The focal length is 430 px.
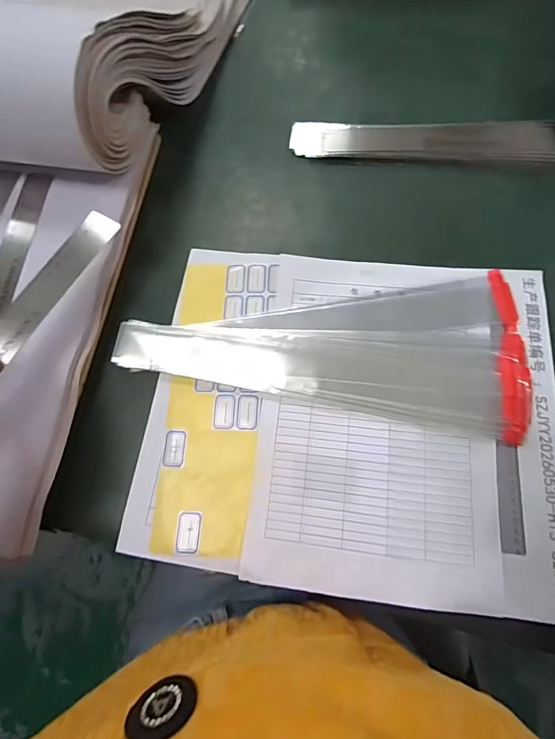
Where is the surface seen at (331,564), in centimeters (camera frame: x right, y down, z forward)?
(4.5, 15.1, 37.3)

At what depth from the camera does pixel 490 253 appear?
41.0 cm

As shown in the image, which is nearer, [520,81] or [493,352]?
[493,352]

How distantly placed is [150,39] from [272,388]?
37.3 cm

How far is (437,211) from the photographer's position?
0.422m

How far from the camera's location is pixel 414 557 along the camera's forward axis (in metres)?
0.366

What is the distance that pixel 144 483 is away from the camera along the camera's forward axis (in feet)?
1.354

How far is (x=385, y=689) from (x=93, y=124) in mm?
461

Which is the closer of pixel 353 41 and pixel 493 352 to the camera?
pixel 493 352

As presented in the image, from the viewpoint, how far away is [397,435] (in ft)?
1.271

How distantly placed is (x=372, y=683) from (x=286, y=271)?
31.9cm

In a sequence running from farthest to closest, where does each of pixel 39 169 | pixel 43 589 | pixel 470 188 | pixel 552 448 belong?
1. pixel 43 589
2. pixel 39 169
3. pixel 470 188
4. pixel 552 448

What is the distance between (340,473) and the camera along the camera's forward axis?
1.279ft

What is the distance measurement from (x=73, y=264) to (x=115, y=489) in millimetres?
207

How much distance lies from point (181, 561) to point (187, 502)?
0.045 metres

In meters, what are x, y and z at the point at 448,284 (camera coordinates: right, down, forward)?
(0.170, -0.087, 0.410)

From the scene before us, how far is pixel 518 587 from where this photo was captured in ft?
1.157

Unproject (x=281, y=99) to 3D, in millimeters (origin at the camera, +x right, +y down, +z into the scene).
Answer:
(5, -328, 475)

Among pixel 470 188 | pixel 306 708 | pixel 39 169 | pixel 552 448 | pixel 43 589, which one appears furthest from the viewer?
pixel 43 589

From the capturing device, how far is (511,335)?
1.284 feet

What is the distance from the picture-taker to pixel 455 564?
362mm

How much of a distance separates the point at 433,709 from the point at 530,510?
0.584ft

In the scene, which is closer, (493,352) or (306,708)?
(306,708)
